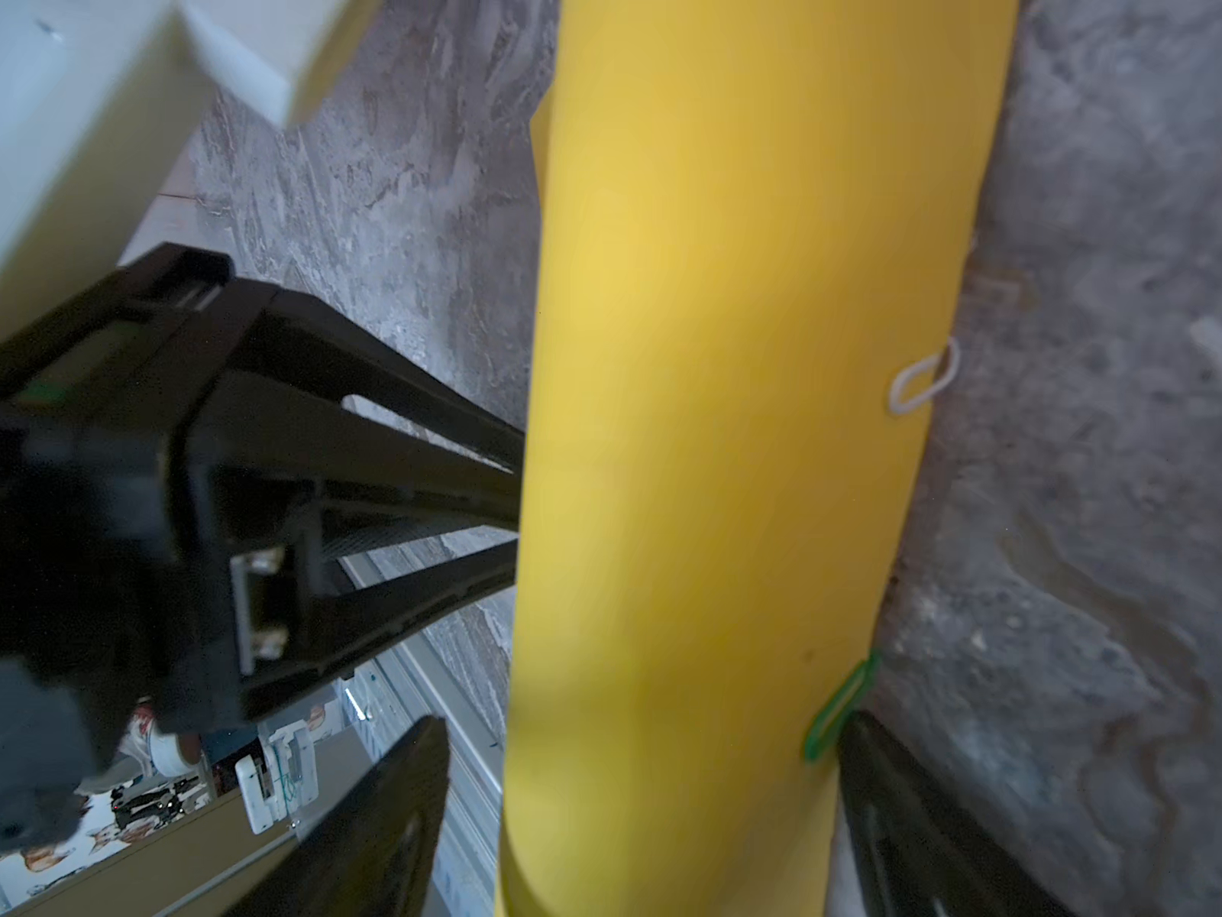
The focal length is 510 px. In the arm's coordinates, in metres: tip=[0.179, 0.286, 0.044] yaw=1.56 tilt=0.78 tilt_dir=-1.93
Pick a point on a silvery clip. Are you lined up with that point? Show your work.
Silvery clip: at (924, 385)
Where the gripper would land, going straight down: (749, 661)
Offset right in the image: about 0.032 m
Offset up in the image: about 0.062 m
Image right, in the arm's axes = (cos(yaw), sin(yaw)) = (cos(1.56), sin(1.56)) = (0.011, 1.000)
Image up, in the arm's axes = (-sin(yaw), cos(yaw)) = (-1.000, 0.011)
Move = offset right * image right + offset up * image up = 0.032 * (0.011, 1.000) + 0.062 * (-1.000, 0.011) = (-0.062, 0.033) m
New position = tip + move = (0.179, 0.286) + (-0.062, 0.033) = (0.117, 0.319) m
Distance to move = sqrt((-0.062)^2 + 0.033^2) = 0.070 m
Lined up (within 0.02 m)? 0.070 >= 0.02, so no
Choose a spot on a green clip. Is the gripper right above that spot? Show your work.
Green clip: at (840, 707)
Where the gripper would land, going straight down: (749, 661)
Offset right in the image: about 0.026 m
Offset up in the image: about 0.009 m, ignoring height (the point only appears below the landing spot because of the viewpoint)
Image right, in the arm's axes = (cos(yaw), sin(yaw)) = (cos(1.56), sin(1.56)) = (0.011, 1.000)
Image up, in the arm's axes = (-sin(yaw), cos(yaw)) = (-1.000, 0.011)
Move = offset right * image right + offset up * image up = 0.026 * (0.011, 1.000) + 0.009 * (-1.000, 0.011) = (-0.009, 0.026) m
New position = tip + move = (0.179, 0.286) + (-0.009, 0.026) = (0.170, 0.312) m
Distance to move = sqrt((-0.009)^2 + 0.026^2) = 0.028 m
Lined up (within 0.02 m)? 0.028 >= 0.02, so no
